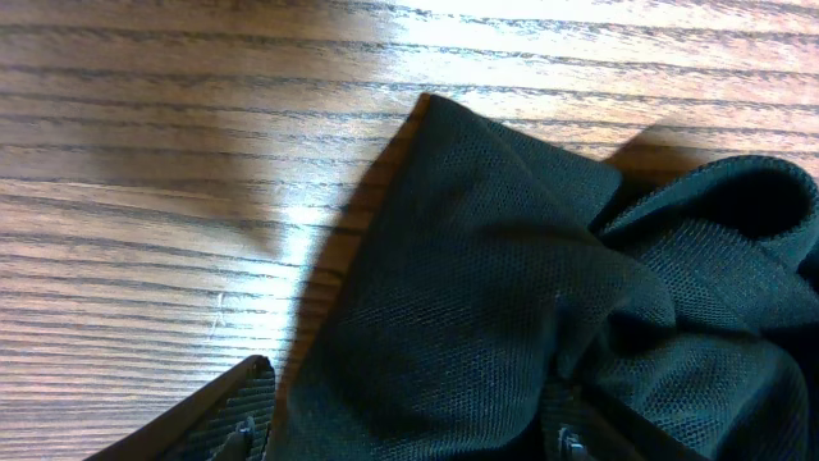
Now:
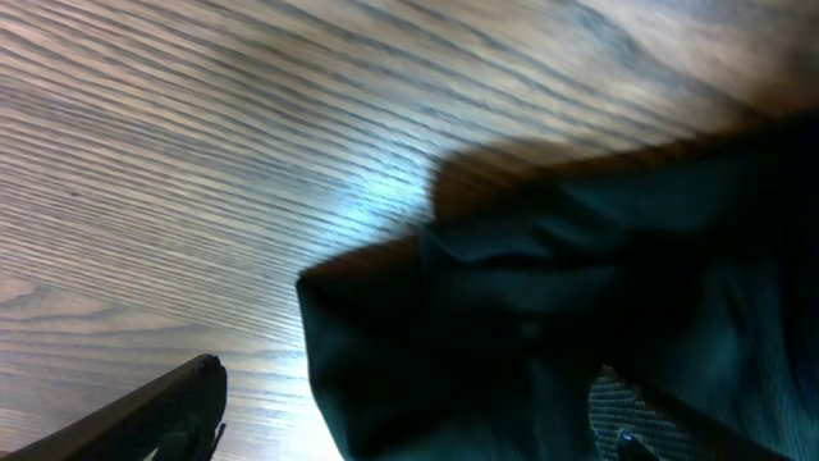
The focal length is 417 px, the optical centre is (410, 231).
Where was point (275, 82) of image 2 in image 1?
[146, 339]
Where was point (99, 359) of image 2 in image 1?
out of view
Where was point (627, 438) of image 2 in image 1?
on the gripper
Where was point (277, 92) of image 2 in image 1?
[150, 346]
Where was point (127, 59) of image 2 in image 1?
out of view
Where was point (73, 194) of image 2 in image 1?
out of view
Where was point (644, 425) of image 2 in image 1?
on the gripper
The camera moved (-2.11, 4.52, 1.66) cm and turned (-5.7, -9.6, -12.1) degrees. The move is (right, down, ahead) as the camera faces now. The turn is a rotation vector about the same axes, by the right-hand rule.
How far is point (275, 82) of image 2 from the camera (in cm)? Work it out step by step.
In image 1: (146, 339)
Lens distortion: small
Corrected for the turn = (146, 339) rotated by (5.7, 9.6, 12.1) degrees = (227, 244)
Shift in y = 244 - 82 = 162 px
Pixels from centre = 244 - 231 = 13 px
Depth = (focal length · move down - pixels from centre · move ahead) / shift = (417 · 4.52 - 13 · 1.66) / 162 = (1884.84 - 21.58) / 162 = 1863.26 / 162 = 11.5 cm
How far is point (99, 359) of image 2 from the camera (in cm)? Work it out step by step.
In image 1: out of view, so can't triangulate
Estimated depth ≈ 20.2 cm
